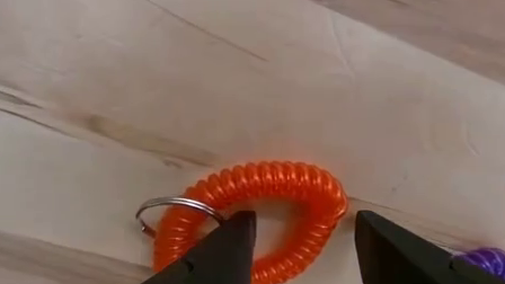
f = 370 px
1. Vertical misalignment, gripper frame, to the orange spring keychain @ (291, 178): how much and which way?
Up: 1.9 cm
